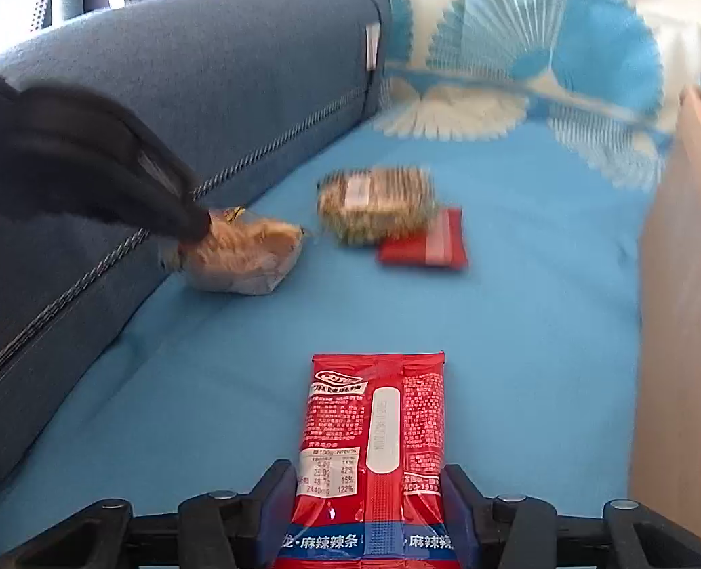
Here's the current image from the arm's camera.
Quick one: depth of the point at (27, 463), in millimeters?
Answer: The depth is 197 millimeters.
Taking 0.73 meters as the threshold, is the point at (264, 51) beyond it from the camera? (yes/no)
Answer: No
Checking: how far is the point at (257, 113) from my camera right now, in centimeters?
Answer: Around 37.3 centimeters.
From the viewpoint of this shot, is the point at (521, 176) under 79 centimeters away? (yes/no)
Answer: Yes
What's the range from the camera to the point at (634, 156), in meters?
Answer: That's 0.464 meters.
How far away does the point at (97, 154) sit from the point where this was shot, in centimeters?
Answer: I'd estimate 11.2 centimeters.
